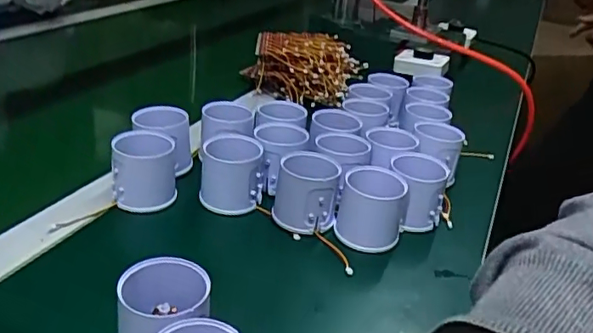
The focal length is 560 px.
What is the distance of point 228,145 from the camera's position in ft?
1.669

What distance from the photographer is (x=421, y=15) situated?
887 millimetres

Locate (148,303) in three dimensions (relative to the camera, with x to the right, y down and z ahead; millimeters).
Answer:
(-88, 81, 332)

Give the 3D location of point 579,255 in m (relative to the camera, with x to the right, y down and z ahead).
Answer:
(0.144, 0.045, 0.285)

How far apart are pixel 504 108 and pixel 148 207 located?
0.623m

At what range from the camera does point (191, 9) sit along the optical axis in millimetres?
1272

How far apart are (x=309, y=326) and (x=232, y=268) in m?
0.086

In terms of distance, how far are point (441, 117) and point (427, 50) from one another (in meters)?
0.242

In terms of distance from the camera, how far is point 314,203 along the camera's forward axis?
463mm

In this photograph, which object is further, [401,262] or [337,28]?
[337,28]

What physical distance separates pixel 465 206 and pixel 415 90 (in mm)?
182

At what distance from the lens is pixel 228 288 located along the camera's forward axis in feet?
1.397

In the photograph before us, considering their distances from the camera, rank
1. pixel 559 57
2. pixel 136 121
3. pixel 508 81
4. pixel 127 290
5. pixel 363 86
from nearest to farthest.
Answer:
pixel 127 290
pixel 136 121
pixel 363 86
pixel 508 81
pixel 559 57

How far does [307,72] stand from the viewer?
0.722 metres

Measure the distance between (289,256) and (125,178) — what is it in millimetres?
151

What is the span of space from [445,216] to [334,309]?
175 millimetres

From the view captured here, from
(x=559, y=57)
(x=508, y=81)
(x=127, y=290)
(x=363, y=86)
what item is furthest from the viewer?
(x=559, y=57)

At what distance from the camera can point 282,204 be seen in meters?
0.484

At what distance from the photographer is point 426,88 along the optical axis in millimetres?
698

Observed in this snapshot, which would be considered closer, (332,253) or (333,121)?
(332,253)

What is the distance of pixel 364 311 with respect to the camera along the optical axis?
0.401 metres

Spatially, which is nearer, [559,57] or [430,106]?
[430,106]

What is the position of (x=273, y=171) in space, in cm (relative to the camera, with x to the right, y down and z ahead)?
(-2.0, 0.4, 51.1)
